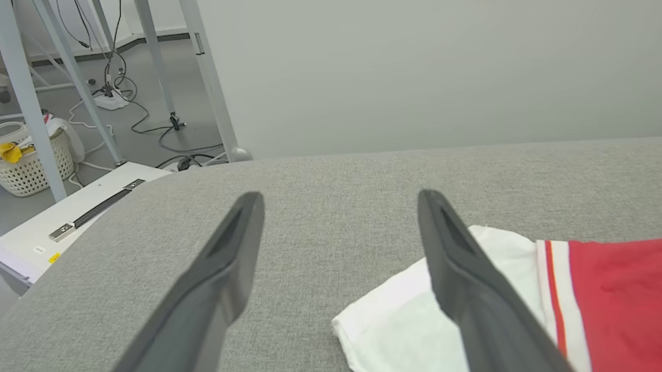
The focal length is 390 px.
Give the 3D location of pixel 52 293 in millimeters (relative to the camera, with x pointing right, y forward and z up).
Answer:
(-209, 286, -81)

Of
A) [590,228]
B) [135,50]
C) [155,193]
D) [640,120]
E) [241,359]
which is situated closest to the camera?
[241,359]

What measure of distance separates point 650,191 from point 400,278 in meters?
0.203

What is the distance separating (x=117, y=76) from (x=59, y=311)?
1871mm

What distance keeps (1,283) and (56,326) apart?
789 millimetres

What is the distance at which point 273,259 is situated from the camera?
0.269m

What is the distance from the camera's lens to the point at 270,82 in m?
0.598

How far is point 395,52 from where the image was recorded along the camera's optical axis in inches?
21.15

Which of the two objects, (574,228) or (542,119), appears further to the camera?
(542,119)

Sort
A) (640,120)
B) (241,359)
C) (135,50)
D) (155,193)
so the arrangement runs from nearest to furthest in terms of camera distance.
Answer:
(241,359) → (155,193) → (640,120) → (135,50)

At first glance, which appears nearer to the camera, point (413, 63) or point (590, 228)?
point (590, 228)

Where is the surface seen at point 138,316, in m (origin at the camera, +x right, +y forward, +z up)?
(-0.124, 0.248, -0.084)

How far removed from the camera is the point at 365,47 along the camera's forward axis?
0.541 m

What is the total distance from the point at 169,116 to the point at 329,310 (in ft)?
4.491

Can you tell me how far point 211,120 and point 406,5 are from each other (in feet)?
3.552

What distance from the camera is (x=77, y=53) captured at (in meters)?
2.292

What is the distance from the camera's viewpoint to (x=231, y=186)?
1.219ft

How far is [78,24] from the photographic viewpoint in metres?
2.209

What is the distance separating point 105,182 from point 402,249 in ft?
2.399

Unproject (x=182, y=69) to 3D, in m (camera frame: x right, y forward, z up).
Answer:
(-0.795, 2.044, 0.628)

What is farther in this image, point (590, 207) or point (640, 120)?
point (640, 120)

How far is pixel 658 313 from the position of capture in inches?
7.24

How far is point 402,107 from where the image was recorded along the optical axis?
1.906 feet
